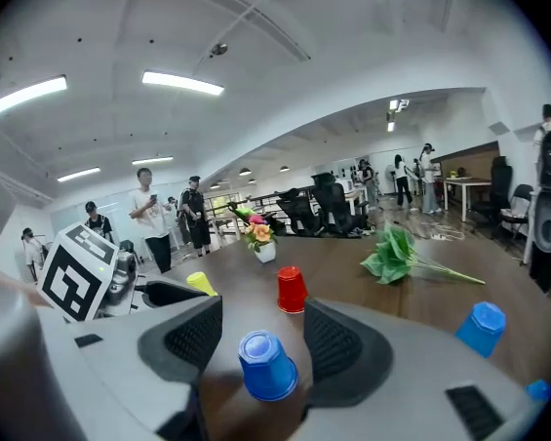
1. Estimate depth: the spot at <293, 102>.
2.395 metres
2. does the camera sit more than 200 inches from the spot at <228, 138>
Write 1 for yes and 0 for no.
0
